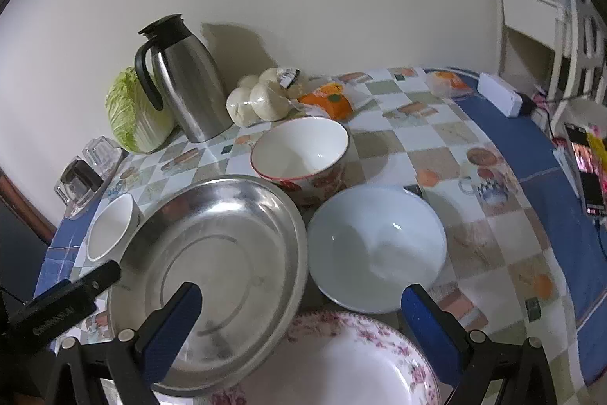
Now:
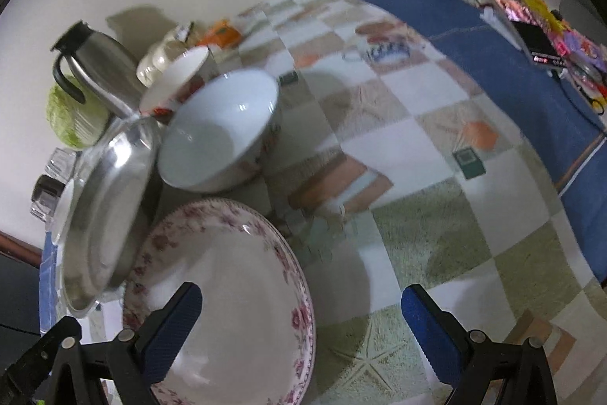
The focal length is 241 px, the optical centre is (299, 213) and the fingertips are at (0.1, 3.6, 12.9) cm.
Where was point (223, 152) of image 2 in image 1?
[360, 262]
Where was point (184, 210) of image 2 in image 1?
[323, 316]
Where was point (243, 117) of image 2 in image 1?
[392, 237]
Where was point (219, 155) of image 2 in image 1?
[357, 267]
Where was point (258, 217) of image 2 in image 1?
[407, 342]
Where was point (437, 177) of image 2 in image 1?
[513, 319]
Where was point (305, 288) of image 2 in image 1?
[434, 395]
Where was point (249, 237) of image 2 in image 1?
[384, 353]
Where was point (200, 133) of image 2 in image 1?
[342, 235]
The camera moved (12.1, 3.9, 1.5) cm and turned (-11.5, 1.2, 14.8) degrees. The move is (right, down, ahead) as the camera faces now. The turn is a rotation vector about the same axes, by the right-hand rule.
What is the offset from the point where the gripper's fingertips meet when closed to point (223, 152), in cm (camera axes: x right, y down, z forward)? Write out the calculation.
Same point in image 1: (360, 262)
Lens distortion: small
With the camera's turn undone = (360, 262) rotated by (11.5, -1.2, -14.8) degrees = (358, 197)
Disparity in x = 358 - 223 = 135 px
Pixels from centre = 358 - 299 = 59 px
Depth = (focal length * move right - pixels from centre * move ahead) / disparity = (241 * 12.1 - 59 * 1.5) / 135 = (2916.1 - 88.5) / 135 = 2827.6 / 135 = 20.9 cm
Right of the camera: about -7.0 cm
Down from the camera: about -5.7 cm
Offset = (right, down, depth) - fingertips = (-7.0, -5.7, 20.9) - (0.1, 3.6, 12.9) = (-7.1, -9.3, 8.0) cm
Between the fingers? no
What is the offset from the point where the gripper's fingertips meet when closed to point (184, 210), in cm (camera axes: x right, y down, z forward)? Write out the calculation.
Same point in image 1: (323, 316)
Lens distortion: too large to triangulate
Depth: about 17.5 cm
Right of the camera: about -9.1 cm
Down from the camera: about -0.2 cm
Offset = (right, down, depth) - fingertips = (-9.1, -0.2, 17.5) - (0.1, 3.6, 12.9) = (-9.2, -3.8, 4.6) cm
Between the fingers? no
